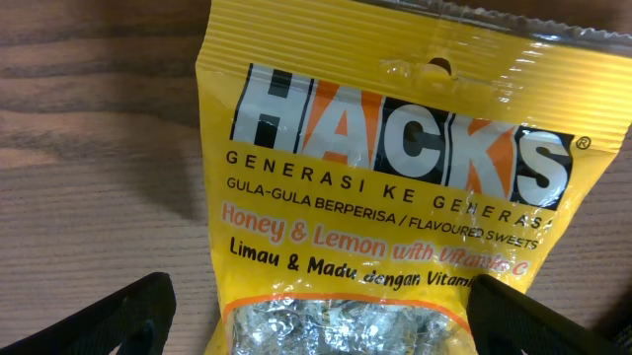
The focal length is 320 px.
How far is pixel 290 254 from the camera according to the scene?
0.270 feet

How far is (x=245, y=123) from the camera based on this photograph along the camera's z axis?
7.7cm

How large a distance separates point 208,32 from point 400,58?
4.8 cm

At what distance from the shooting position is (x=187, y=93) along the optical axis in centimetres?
9.7

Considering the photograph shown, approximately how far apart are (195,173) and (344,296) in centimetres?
6.3

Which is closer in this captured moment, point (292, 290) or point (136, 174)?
point (292, 290)

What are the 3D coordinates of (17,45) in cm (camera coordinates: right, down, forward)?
(-8.8, -3.8, 9.2)

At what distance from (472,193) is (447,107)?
0.073ft

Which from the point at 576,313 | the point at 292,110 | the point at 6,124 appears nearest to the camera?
the point at 292,110

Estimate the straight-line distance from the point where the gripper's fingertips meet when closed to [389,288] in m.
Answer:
0.023

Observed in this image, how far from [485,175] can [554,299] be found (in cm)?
8.5

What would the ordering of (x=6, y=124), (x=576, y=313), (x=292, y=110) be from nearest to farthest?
(x=292, y=110) → (x=6, y=124) → (x=576, y=313)

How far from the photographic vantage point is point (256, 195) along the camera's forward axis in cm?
8.0

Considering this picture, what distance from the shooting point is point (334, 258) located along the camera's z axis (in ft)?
0.270

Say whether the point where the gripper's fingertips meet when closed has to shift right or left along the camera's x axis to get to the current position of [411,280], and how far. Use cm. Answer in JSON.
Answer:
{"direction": "right", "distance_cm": 2.5}

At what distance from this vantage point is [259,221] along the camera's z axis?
81 mm

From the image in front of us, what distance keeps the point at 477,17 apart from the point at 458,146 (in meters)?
0.031

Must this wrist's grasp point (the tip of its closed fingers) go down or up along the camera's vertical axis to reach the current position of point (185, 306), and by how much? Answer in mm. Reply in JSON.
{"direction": "down", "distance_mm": 20}

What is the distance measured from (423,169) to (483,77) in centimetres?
2.7

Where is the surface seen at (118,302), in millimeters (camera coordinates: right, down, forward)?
(-46, 28, 73)

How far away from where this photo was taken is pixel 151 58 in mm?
93

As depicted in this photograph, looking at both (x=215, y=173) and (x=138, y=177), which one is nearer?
(x=215, y=173)

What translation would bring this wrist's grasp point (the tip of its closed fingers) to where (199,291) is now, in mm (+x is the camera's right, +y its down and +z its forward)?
(-47, 12, 34)

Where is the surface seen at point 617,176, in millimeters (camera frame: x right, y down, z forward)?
(98, -1, 104)

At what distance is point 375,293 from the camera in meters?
0.085

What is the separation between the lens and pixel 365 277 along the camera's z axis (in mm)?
84

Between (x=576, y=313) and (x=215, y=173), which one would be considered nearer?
(x=215, y=173)
